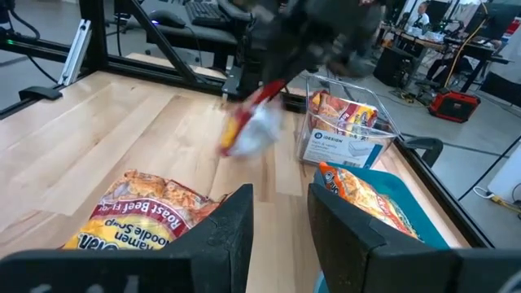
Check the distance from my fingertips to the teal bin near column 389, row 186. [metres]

0.312

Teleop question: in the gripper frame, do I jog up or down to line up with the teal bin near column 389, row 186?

down

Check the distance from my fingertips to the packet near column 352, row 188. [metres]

0.210

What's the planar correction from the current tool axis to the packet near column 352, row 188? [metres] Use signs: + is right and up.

0.093, -0.091

